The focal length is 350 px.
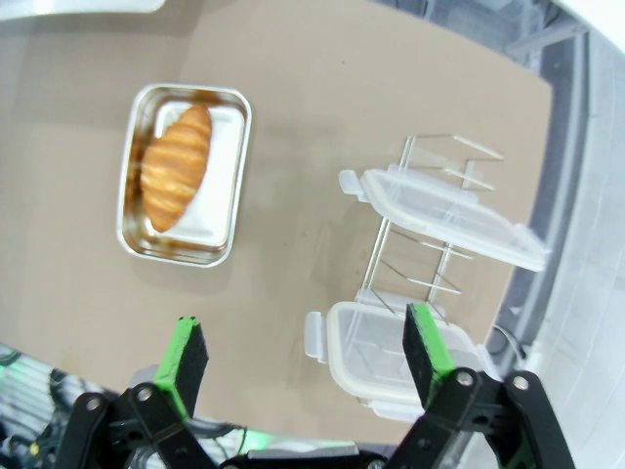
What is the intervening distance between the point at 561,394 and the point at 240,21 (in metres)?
1.70

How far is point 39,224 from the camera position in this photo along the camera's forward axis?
1.265ft

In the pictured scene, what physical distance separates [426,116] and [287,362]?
36.1cm

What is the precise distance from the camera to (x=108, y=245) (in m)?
0.40

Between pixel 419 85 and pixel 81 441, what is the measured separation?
1.525 ft

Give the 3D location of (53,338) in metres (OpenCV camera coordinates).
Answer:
(-0.390, 0.144, 0.409)

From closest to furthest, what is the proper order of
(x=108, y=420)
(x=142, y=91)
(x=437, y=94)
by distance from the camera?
(x=108, y=420)
(x=142, y=91)
(x=437, y=94)

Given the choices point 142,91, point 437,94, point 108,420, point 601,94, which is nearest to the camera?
point 108,420

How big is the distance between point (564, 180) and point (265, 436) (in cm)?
163.8

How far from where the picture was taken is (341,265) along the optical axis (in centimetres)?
43.1

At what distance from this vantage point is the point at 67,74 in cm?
36.2

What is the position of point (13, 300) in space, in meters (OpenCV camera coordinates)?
(-0.463, 0.091, 0.394)

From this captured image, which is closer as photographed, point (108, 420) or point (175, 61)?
point (108, 420)

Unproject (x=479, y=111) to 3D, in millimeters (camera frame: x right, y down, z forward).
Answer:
(220, -174, 422)

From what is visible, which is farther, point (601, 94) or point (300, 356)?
point (601, 94)

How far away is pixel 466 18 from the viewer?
123.7 centimetres

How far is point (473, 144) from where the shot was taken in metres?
0.42

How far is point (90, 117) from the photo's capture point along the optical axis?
1.229ft

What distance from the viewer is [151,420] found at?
77mm

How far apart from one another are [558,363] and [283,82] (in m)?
1.61

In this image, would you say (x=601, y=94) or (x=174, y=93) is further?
(x=601, y=94)

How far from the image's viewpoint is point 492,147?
1.414ft

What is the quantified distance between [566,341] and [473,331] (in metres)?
1.24
